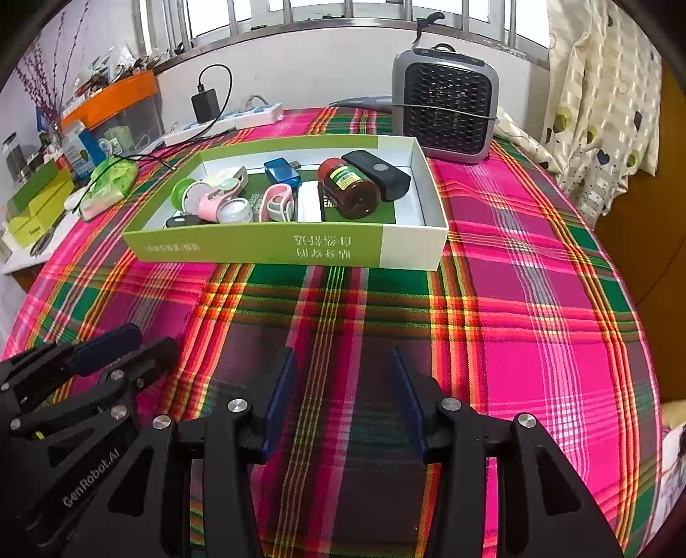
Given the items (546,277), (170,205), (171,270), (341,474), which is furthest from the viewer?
(170,205)

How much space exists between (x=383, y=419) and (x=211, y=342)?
0.332 feet

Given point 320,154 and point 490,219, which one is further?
point 320,154

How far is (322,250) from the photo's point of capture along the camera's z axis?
0.505ft

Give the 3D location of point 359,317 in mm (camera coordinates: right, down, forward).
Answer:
(10, 16, 142)

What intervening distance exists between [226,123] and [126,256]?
332 millimetres

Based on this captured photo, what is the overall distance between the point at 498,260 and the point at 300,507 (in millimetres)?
190

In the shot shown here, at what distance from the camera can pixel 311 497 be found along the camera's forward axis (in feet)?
0.28

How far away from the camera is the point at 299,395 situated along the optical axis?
0.12 meters

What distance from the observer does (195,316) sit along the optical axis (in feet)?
0.48

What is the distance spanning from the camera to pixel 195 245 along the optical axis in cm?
15.8

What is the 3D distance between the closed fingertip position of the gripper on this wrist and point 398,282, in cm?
5.8

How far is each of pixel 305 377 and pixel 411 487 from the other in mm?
73

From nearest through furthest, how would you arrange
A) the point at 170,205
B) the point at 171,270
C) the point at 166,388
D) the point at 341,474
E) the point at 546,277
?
the point at 341,474, the point at 166,388, the point at 546,277, the point at 171,270, the point at 170,205

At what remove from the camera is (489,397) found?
108 mm

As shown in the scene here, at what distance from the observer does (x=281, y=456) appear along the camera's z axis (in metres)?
0.10

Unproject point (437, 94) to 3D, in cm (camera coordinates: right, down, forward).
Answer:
(9.7, -19.6, 20.1)

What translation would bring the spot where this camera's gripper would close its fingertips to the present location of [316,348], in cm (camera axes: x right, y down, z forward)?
(-1.4, -0.6, 0.3)

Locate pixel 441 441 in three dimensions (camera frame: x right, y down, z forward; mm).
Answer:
(30, 46, 65)

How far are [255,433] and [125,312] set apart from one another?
0.530 ft

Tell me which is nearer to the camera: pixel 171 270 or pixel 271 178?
pixel 171 270

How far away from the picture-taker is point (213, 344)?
134 millimetres

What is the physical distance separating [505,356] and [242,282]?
16.3 cm

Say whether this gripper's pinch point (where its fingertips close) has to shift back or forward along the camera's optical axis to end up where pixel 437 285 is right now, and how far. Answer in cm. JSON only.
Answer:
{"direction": "forward", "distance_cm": 2.3}

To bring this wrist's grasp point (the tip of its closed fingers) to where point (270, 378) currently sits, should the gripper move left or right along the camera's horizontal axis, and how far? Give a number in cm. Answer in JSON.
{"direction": "left", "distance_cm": 2.7}

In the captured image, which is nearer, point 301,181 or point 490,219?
point 490,219

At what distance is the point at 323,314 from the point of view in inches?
5.67
